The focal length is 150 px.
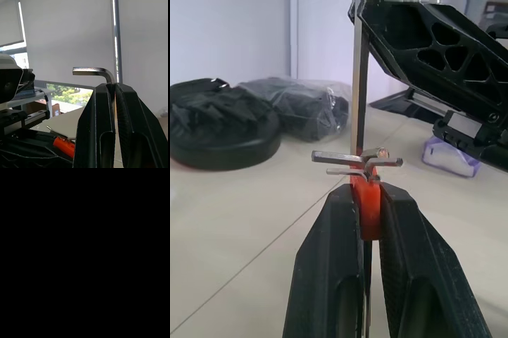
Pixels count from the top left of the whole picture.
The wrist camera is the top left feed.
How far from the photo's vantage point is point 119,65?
87.8 centimetres

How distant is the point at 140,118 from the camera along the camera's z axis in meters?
0.06

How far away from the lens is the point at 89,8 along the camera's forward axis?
91.5cm

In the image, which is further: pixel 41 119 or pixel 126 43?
pixel 126 43

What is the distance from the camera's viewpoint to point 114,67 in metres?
0.90

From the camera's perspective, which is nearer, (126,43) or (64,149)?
(64,149)

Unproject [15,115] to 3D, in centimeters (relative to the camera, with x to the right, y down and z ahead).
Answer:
(-6.0, 2.8, 13.7)

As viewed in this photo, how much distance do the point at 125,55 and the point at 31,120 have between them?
77.0cm

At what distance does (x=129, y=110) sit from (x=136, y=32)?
80.5 centimetres

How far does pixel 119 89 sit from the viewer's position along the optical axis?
84 millimetres

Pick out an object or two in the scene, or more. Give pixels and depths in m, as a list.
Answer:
- loose hex key [94, 72]: 0.102 m

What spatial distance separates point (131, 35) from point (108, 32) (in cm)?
14.4

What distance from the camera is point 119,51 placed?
861mm

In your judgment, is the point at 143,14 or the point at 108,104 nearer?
the point at 108,104

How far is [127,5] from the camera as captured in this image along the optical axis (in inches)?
30.73

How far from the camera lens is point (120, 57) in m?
0.87

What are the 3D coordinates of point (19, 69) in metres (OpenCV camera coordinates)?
(-0.057, -0.013, 0.138)

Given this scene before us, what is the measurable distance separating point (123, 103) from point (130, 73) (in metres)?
0.83
